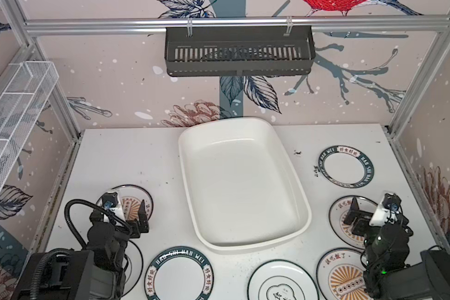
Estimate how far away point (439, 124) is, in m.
1.000
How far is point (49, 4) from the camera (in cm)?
91.1
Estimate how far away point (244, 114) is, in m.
1.222
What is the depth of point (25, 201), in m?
0.985
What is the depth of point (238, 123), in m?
1.141
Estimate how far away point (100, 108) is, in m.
1.205
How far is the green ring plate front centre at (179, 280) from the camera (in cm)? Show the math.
True size ≈ 17.5 cm
Opposite edges: (148, 297), (210, 264)
Size in the image = √((210 - 148)² + (297 - 264)²) = 70 px
Focal length ≈ 340 px
Depth = focal length · true size / size in the image = 340 · 17.5 / 70 = 85.0 cm
